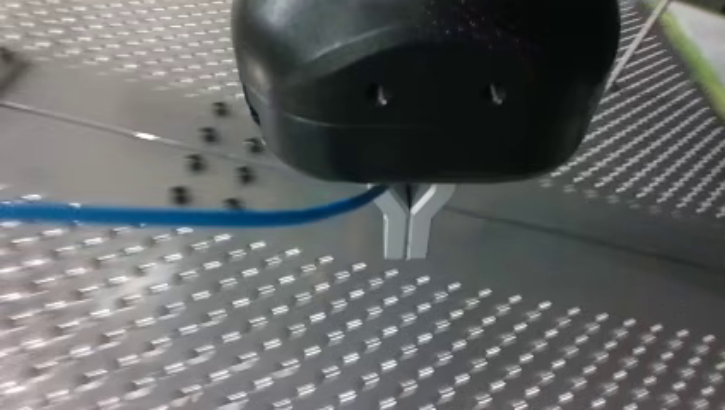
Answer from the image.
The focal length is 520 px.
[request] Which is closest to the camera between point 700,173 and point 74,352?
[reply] It's point 74,352.
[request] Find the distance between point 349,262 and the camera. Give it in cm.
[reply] Roughly 30.3 centimetres.
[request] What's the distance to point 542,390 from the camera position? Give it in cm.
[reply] Maybe 27.8 centimetres.
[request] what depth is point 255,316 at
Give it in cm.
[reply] The depth is 26.2 centimetres.
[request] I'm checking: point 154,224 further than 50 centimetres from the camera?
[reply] No
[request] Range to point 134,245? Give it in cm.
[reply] I'd estimate 27.2 centimetres.
